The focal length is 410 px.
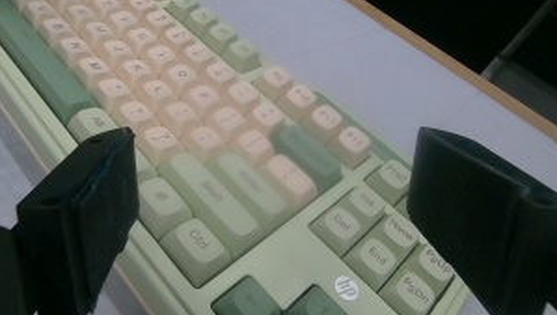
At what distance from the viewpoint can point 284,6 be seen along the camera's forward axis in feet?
1.323

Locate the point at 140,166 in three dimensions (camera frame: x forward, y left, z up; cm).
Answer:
(16.2, 5.7, -0.4)

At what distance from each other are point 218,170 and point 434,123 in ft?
0.741

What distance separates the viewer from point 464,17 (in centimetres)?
162.0

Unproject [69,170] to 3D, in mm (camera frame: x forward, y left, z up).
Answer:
(73, 39, -2)

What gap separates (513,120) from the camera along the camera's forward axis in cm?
39.7

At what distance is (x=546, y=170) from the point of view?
353 millimetres

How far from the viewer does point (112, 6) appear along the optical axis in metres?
0.233

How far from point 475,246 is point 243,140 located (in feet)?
0.414

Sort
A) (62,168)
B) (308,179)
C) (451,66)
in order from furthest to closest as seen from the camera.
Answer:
(451,66)
(308,179)
(62,168)

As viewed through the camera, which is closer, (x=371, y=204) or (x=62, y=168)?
(x=62, y=168)

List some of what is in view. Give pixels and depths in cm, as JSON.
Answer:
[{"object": "keyboard", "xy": [220, 151], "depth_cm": 18.7}]

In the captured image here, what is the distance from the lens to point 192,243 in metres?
0.148

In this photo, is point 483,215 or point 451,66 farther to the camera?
point 451,66

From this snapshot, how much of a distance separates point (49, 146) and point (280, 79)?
124 millimetres

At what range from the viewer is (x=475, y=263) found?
0.083 m

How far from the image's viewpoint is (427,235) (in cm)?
9.8

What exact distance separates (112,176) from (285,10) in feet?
1.159
